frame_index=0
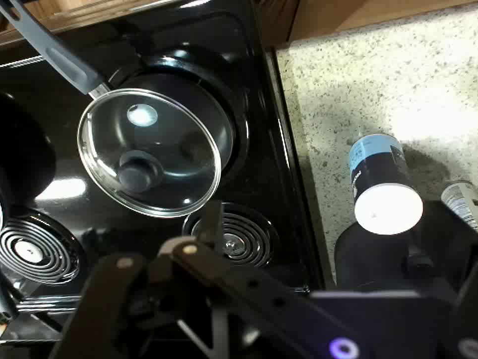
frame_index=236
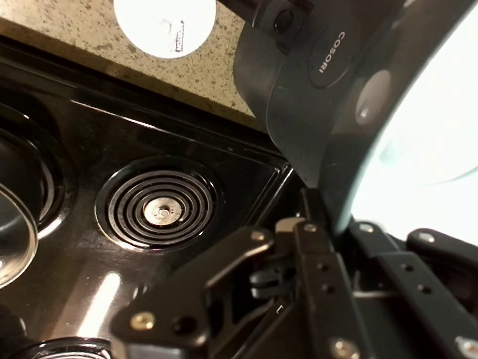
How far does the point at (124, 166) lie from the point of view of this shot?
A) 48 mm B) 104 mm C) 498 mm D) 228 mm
C
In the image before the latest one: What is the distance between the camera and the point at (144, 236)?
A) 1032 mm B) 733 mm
B
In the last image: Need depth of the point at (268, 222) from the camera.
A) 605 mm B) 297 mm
A
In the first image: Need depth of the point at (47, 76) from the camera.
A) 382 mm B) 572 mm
B
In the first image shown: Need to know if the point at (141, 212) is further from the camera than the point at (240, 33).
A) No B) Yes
B
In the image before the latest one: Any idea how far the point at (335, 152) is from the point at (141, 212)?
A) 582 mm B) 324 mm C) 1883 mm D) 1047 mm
B
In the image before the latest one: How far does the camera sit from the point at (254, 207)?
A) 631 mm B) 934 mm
A
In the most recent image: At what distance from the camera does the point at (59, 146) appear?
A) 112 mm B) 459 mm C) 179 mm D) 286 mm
B
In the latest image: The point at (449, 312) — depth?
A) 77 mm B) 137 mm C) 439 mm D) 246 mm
A
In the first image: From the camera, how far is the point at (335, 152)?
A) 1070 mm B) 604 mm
B
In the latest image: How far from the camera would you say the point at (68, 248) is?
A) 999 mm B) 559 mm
B
